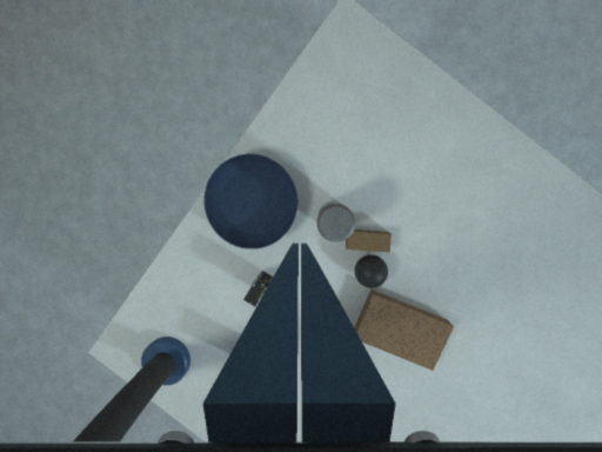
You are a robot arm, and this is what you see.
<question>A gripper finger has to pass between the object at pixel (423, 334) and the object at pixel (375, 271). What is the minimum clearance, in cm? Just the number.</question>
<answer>1</answer>
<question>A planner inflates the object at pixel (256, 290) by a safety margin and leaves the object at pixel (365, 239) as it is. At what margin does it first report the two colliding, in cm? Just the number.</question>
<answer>14</answer>
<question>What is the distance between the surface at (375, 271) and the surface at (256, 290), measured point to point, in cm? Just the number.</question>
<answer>19</answer>
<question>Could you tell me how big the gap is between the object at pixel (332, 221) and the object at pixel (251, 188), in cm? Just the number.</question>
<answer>4</answer>
